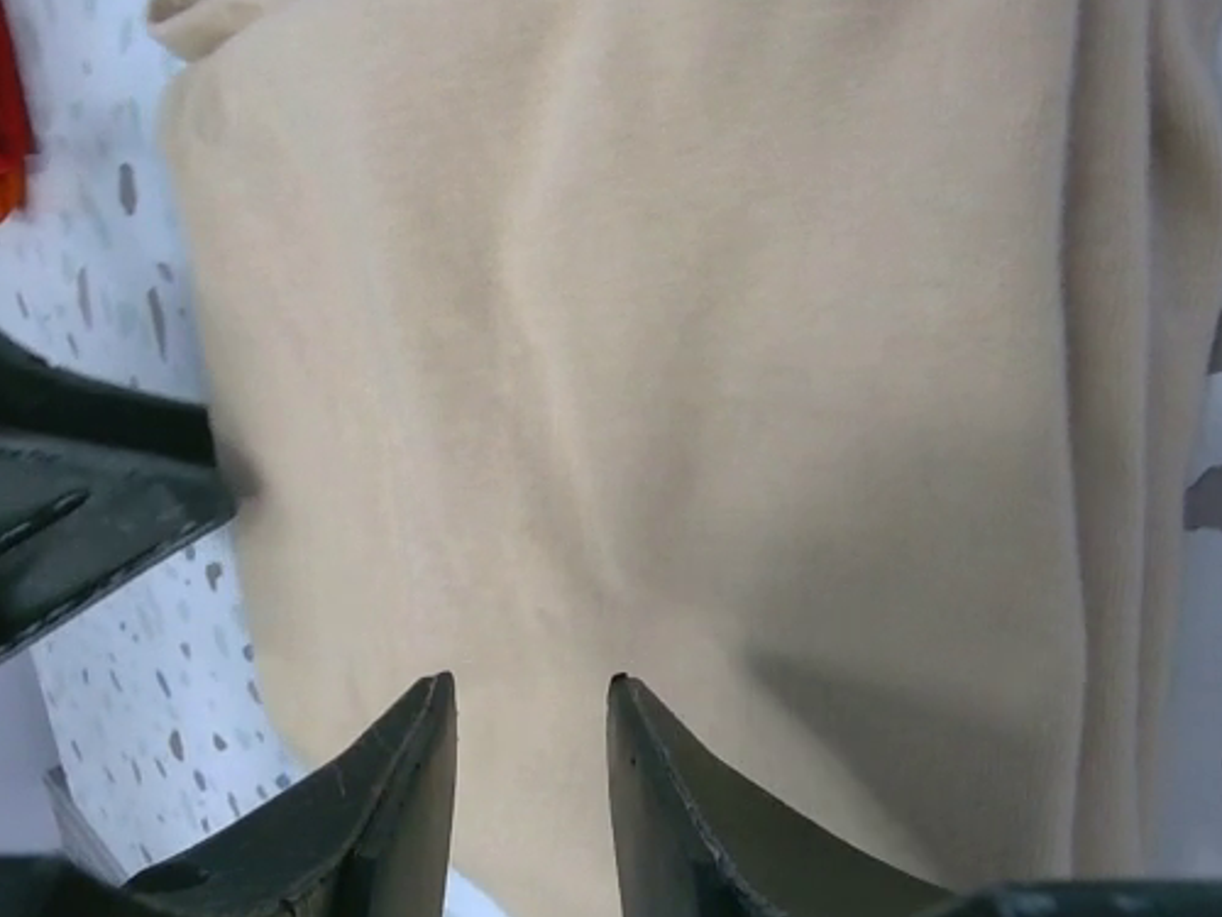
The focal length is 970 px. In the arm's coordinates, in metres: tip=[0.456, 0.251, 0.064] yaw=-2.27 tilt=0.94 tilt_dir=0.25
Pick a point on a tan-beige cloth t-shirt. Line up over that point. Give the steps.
Tan-beige cloth t-shirt: pixel (722, 338)
Where the gripper would land: (667, 634)
Error right in the picture ≈ 0.009 m
Error up in the picture ≈ 0.052 m
Picture right, in the arm's axes = (cos(yaw), sin(yaw)) = (cos(-2.27), sin(-2.27)) = (-0.644, -0.765)
Picture up, in the arm's axes = (-sin(yaw), cos(yaw)) = (0.765, -0.644)
Move = error right × picture right + error up × picture up = 0.009 × (-0.644, -0.765) + 0.052 × (0.765, -0.644) = (0.034, -0.040) m
New position = tip + move = (0.456, 0.251) + (0.034, -0.040) = (0.490, 0.211) m
Length of the move = √(0.034² + (-0.040)²) = 0.052 m
Lined up before the move (within 0.02 m)? 0.052 ≥ 0.02, so no
